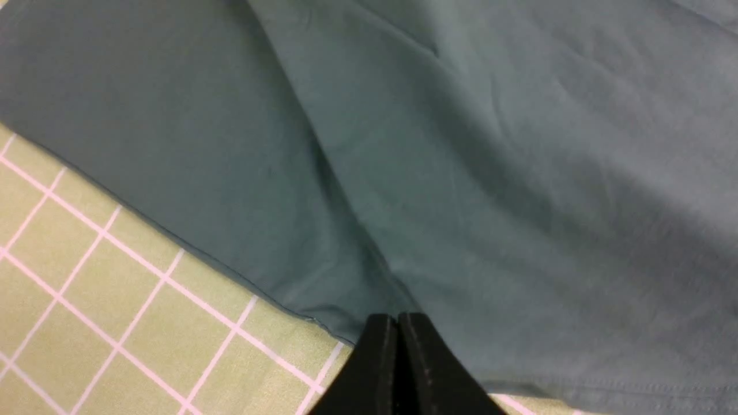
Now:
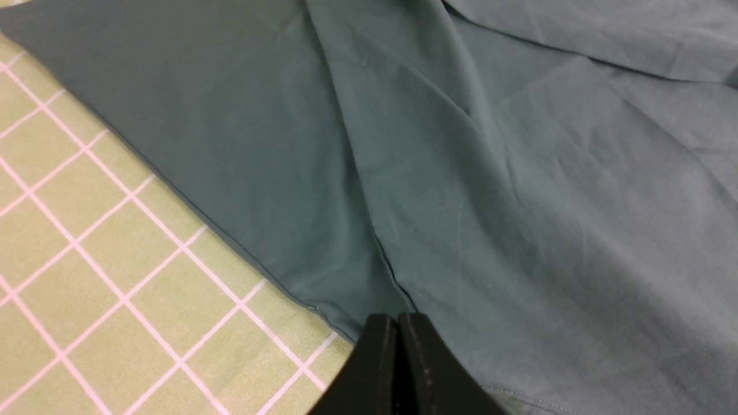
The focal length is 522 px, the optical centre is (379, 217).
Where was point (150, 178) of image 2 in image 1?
[117, 210]
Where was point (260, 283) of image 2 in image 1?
[252, 301]
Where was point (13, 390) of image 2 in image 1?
out of view
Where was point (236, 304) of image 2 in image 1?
[231, 329]
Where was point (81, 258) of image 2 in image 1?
[67, 311]
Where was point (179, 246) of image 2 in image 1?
[160, 278]
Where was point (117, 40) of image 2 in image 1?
[56, 64]
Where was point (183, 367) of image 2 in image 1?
[190, 408]
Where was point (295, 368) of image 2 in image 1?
[306, 387]
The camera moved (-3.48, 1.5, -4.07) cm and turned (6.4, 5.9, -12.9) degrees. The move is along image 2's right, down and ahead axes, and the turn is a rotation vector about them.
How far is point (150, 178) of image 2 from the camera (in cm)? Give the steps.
Match in image 1: (117, 210)
Lens distortion: small
Corrected for the turn = (117, 210) rotated by (-6.4, -5.9, 12.9) degrees = (49, 201)
Parallax in x = 49 - 150 = -101 px
Pixels from centre = 49 - 379 = -330 px
Depth = (focal length * move right - pixels from centre * move ahead) / parallax = (522 * (-3.48) - (-330) * (-4.07)) / (-101) = (-1816.56 - 1343.1) / (-101) = -3159.66 / (-101) = 31.3 cm
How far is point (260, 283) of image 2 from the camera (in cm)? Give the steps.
Match in image 1: (252, 301)
Lens distortion: small
Corrected for the turn = (252, 301) rotated by (-6.4, -5.9, 12.9) degrees = (167, 327)
Parallax in x = 167 - 260 = -93 px
Pixels from centre = 167 - 379 = -212 px
Depth = (focal length * move right - pixels from centre * move ahead) / parallax = (522 * (-3.48) - (-212) * (-4.07)) / (-93) = (-1816.56 - 862.84) / (-93) = -2679.4 / (-93) = 28.8 cm
